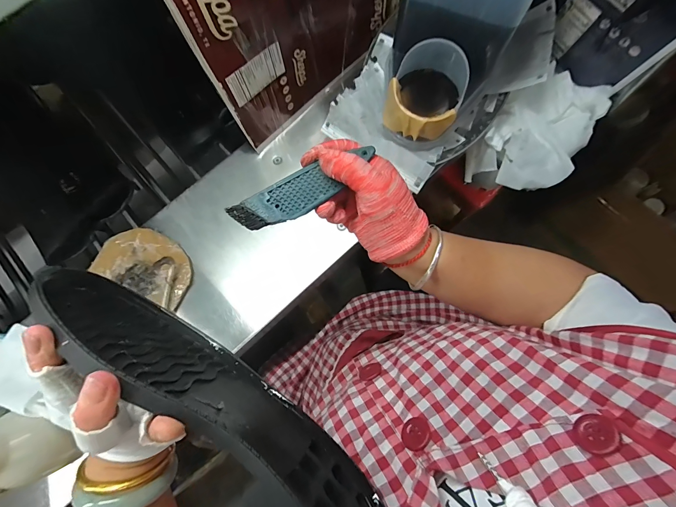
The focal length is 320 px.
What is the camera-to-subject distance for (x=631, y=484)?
17.0 cm

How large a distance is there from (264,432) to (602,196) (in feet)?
3.37

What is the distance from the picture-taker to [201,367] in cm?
21.6

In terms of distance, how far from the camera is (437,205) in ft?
2.94

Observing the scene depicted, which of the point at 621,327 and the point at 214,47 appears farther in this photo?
the point at 214,47

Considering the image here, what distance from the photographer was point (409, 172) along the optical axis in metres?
0.42

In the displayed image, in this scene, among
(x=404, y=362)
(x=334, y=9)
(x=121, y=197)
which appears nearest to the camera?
(x=404, y=362)

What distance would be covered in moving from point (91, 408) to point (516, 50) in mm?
595

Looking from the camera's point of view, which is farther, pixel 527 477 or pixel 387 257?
pixel 387 257

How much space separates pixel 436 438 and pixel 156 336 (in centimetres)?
21.3

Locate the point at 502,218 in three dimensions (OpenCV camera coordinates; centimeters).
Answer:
(59.9, -12.8, 114.8)

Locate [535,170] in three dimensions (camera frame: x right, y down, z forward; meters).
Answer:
(0.282, -0.119, 0.451)

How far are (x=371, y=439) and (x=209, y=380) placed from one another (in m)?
0.14

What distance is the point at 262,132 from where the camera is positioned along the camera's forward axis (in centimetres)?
47.3

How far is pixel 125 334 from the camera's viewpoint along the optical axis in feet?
0.66

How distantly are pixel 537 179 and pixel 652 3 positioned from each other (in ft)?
0.72

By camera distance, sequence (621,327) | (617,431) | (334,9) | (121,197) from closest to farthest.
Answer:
(617,431) → (621,327) → (334,9) → (121,197)

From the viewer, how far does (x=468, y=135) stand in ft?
1.45

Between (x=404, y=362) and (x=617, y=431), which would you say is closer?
(x=617, y=431)

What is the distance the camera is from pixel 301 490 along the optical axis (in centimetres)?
16.1

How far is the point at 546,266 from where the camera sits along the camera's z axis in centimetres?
31.1

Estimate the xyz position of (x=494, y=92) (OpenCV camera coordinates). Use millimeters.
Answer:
(223, -231, 451)

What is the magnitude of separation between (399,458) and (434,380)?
2.66 inches
